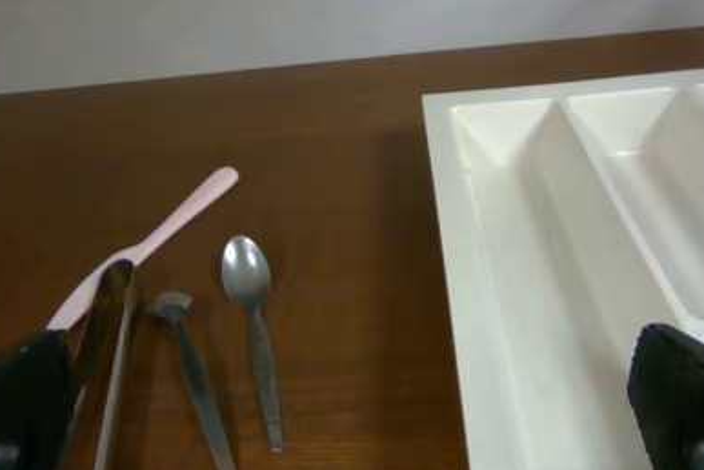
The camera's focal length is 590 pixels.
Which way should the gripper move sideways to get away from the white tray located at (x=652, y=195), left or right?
Left
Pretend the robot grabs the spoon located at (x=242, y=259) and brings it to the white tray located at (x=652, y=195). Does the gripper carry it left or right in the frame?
Right
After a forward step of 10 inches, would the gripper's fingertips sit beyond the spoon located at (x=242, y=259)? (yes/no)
Yes
